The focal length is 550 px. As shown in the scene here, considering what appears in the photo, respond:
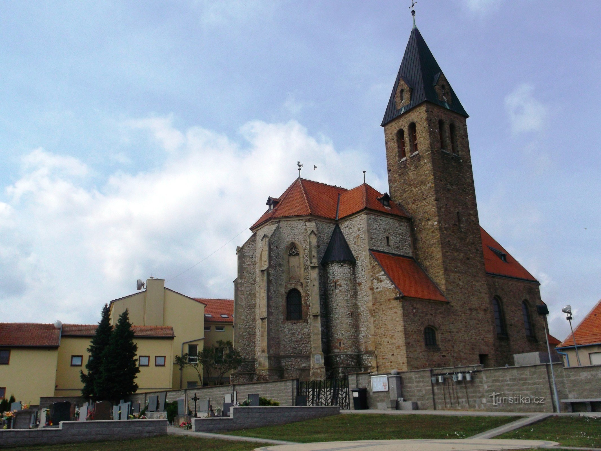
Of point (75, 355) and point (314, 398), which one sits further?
point (75, 355)

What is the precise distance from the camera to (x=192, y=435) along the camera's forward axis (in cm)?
1608

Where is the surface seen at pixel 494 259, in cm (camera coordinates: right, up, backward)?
(1391, -244, -3962)

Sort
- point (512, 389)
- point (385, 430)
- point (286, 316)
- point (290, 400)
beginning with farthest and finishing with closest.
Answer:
1. point (286, 316)
2. point (290, 400)
3. point (512, 389)
4. point (385, 430)

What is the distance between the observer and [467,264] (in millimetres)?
34062

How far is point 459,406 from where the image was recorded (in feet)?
65.8

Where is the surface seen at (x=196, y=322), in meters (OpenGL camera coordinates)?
(-8.03, -7.51, -42.62)

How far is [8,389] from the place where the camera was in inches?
1328

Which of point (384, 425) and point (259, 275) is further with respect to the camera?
point (259, 275)

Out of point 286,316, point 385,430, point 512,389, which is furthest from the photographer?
point 286,316

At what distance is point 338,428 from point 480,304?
20043 mm

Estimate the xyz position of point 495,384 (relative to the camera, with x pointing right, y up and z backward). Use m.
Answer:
(6.77, -5.51, -19.14)

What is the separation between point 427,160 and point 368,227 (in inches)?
237

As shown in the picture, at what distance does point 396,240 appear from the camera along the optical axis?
3412 cm

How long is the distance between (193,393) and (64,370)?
1390 cm

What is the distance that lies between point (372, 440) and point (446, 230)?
899 inches

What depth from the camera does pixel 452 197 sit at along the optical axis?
3506cm

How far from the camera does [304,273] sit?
110 feet

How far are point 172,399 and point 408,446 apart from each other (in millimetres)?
19183

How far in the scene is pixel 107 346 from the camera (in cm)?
3212

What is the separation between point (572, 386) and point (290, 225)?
66.5 feet

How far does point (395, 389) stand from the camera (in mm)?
22000

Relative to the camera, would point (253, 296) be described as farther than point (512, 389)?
Yes
